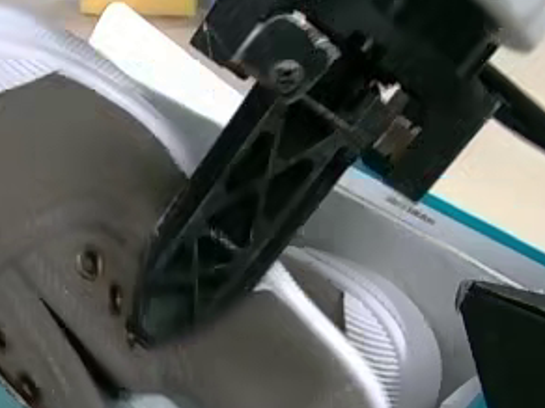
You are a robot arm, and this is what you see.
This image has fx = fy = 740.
(1) Could you estimate how far the surface at (327,49) is from the camera?
Solution: 14 cm
(2) How far into the scene is the surface at (262,90), counting from the camera?
Solution: 15 cm
(3) What depth does the camera see the surface at (79,88) at?
Solution: 17 cm
(4) Of the surface at (377,47) and the surface at (396,248), which one is farther from the camera?
Solution: the surface at (396,248)
(5) Give the depth of the surface at (471,64) relative to the camera.
Solution: 15 cm
(6) How far from the camera would you say the surface at (499,34) is?
Solution: 15 cm
